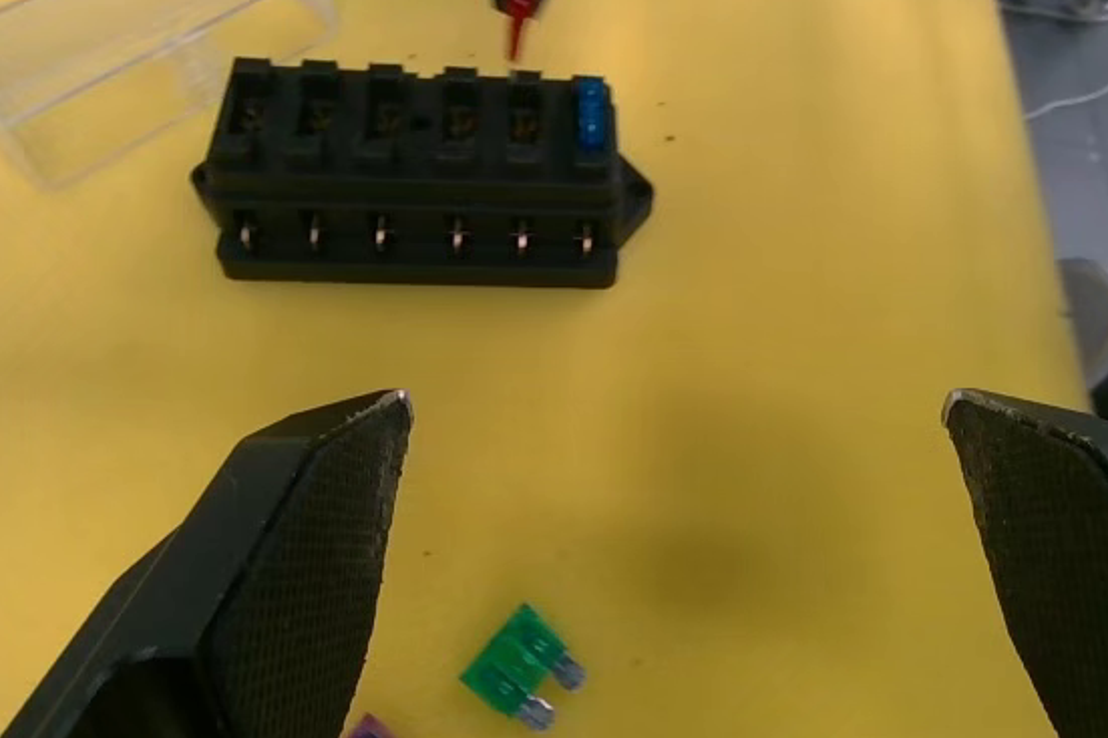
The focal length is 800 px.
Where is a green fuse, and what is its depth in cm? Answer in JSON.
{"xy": [525, 652], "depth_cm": 14.3}
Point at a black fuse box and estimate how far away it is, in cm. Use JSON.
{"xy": [383, 173], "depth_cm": 16.8}
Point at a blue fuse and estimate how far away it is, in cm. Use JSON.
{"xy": [592, 93], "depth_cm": 17.6}
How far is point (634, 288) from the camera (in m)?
0.20
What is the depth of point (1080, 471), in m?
0.07
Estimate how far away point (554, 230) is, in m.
0.18
